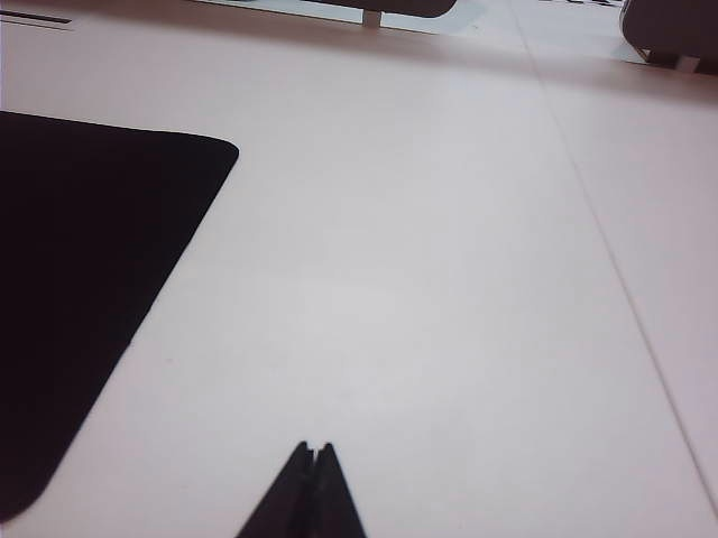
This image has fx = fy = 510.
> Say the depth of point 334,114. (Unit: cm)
Depth: 46.1cm.
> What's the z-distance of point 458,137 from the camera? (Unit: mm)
About 454mm.
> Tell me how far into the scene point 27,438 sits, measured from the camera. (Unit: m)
Looks like 0.204m.
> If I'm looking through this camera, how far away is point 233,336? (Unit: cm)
Somewhere near 25.7cm.
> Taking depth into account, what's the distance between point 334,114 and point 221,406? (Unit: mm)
Close to 309mm.
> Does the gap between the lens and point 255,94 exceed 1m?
no
